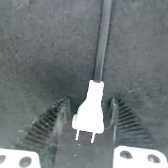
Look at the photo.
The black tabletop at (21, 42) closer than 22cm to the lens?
yes

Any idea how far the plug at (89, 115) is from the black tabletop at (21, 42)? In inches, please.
Looks like 2.5in.

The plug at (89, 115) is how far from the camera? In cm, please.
That's 11.0cm.

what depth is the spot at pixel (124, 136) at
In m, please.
Its depth is about 0.087m.

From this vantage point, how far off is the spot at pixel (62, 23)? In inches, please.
Around 3.4in.

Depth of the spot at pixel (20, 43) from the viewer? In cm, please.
The depth is 9.5cm.

